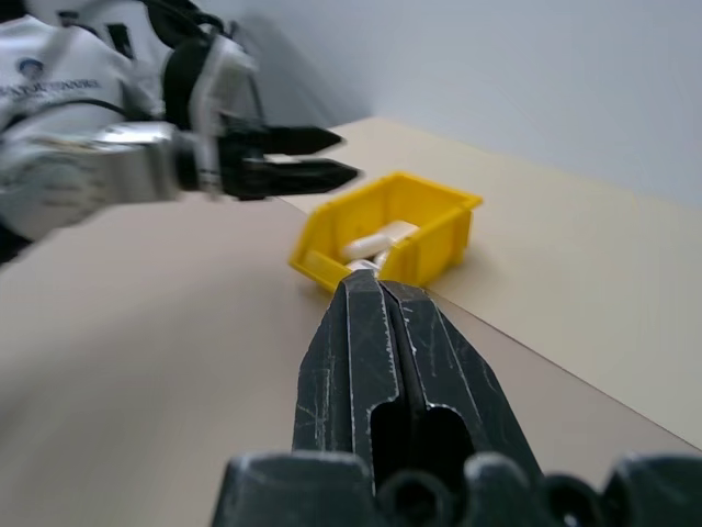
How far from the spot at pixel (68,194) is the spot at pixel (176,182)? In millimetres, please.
71mm

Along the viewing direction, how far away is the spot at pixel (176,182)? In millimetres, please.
324mm

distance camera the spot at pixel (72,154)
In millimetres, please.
287mm

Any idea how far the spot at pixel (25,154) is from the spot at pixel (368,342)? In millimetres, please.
313mm

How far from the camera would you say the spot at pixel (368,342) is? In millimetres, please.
67mm

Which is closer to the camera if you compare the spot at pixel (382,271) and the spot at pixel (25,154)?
The spot at pixel (25,154)

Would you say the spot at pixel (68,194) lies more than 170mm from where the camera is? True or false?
True

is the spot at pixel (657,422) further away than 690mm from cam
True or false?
False

